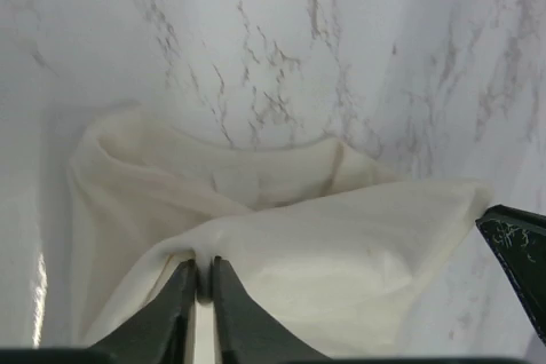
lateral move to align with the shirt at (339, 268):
Right by 6.8cm.
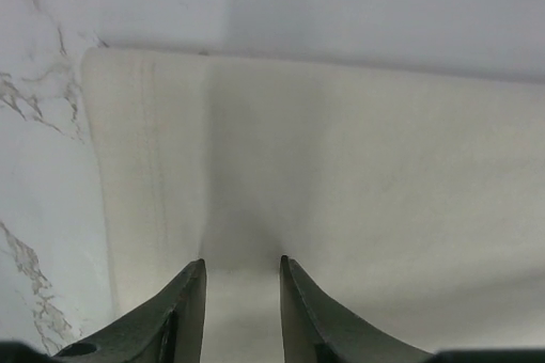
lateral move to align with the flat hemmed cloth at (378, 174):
Right by 4.6cm.
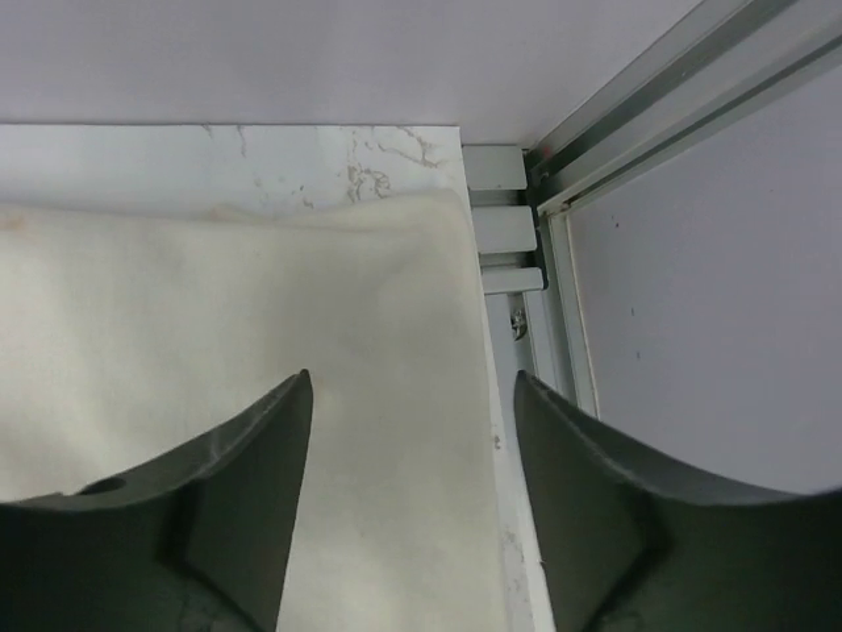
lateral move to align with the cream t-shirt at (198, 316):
Left by 6.9cm.
